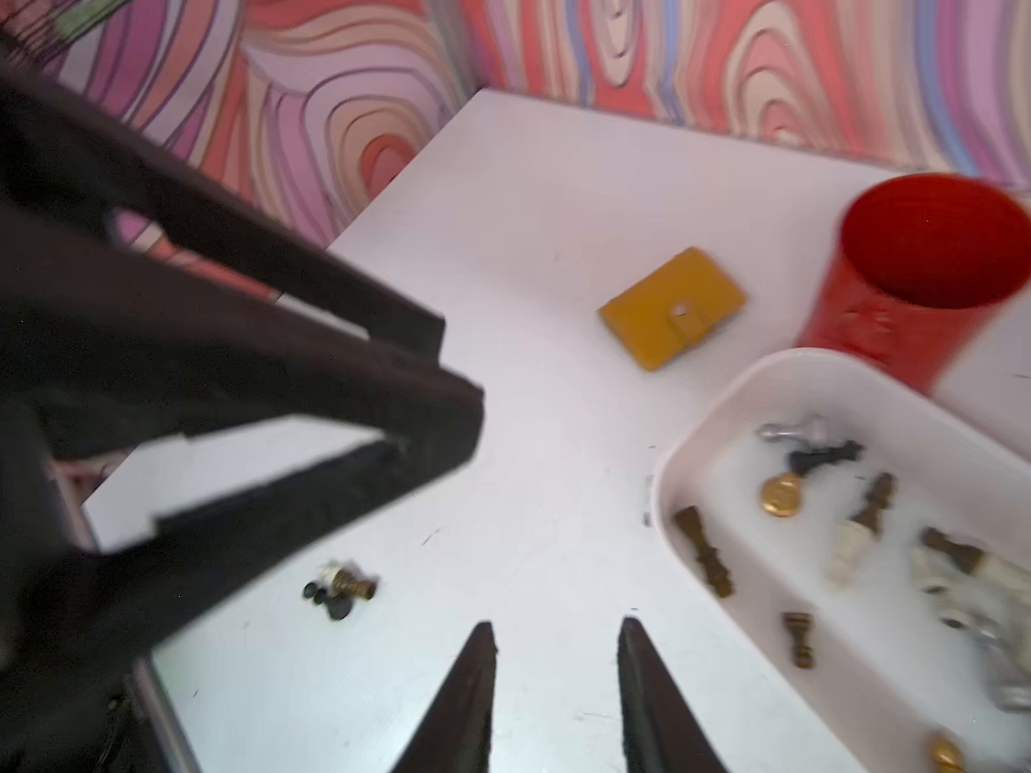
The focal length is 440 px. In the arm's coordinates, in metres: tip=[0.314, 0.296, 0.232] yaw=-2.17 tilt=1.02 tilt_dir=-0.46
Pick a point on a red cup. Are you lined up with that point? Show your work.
Red cup: pixel (937, 252)
Spot straight below the gripper: (640, 665)
Offset right in the image ~ 0.214 m
Offset up in the image ~ 0.215 m
Image right, in the arm's axes = (cos(yaw), sin(yaw)) = (cos(-2.17), sin(-2.17)) = (-0.564, -0.826)
Image up, in the arm's axes = (-sin(yaw), cos(yaw)) = (0.826, -0.564)
Move = offset right * image right + offset up * image up = 0.214 * (-0.564, -0.826) + 0.215 * (0.826, -0.564) = (0.057, -0.298) m
Target = tip + move = (0.314, 0.296) + (0.057, -0.298) = (0.371, -0.002) m
Length of the move = sqrt(0.057**2 + (-0.298)**2) = 0.303 m
Lined up (within 0.02 m)? 0.303 >= 0.02, so no
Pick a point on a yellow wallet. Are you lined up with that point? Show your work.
Yellow wallet: pixel (671, 309)
Spot straight below the gripper: (640, 665)
Offset right in the image ~ 0.048 m
Offset up in the image ~ 0.249 m
Image right, in the arm's axes = (cos(yaw), sin(yaw)) = (cos(-2.17), sin(-2.17)) = (-0.564, -0.826)
Image up, in the arm's axes = (-sin(yaw), cos(yaw)) = (0.826, -0.564)
Move = offset right * image right + offset up * image up = 0.048 * (-0.564, -0.826) + 0.249 * (0.826, -0.564) = (0.179, -0.180) m
Target = tip + move = (0.314, 0.296) + (0.179, -0.180) = (0.493, 0.116) m
Length of the move = sqrt(0.179**2 + (-0.180)**2) = 0.254 m
Lined up (within 0.02 m)? 0.254 >= 0.02, so no
